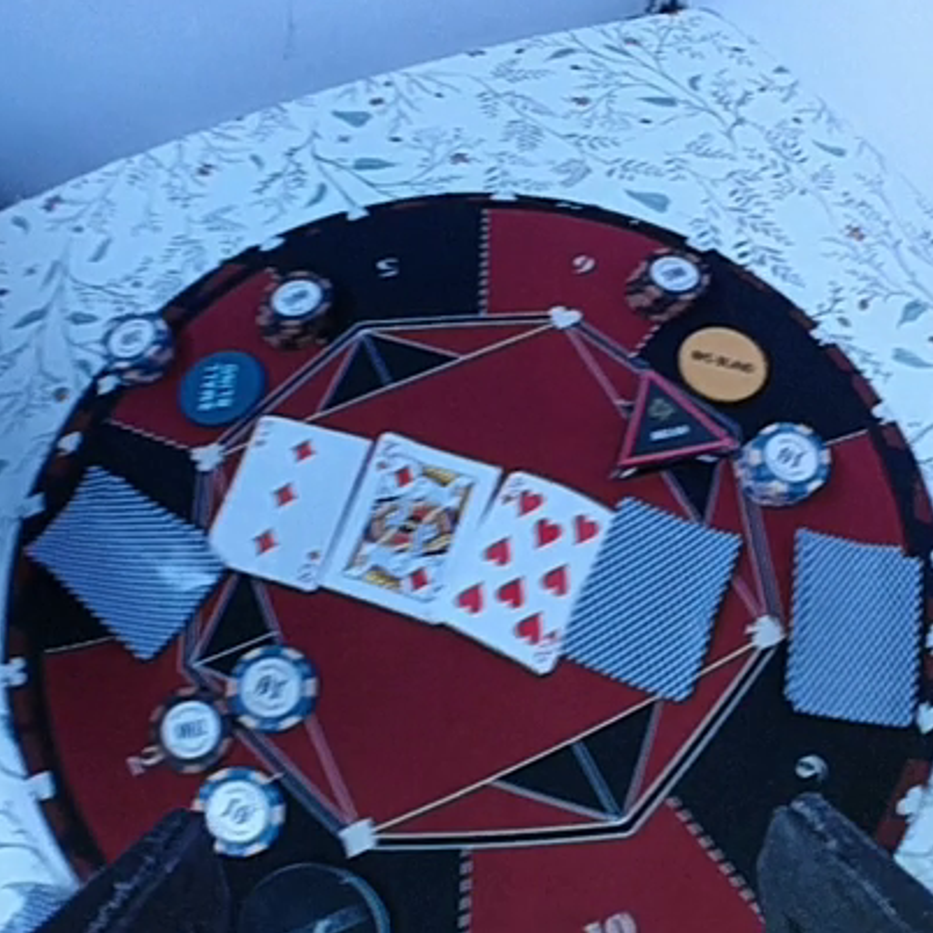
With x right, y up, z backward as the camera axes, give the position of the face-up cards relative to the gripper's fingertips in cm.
[-3.6, 1.4, -28.0]

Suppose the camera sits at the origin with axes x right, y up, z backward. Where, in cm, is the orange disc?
[13.0, 4.3, -41.6]

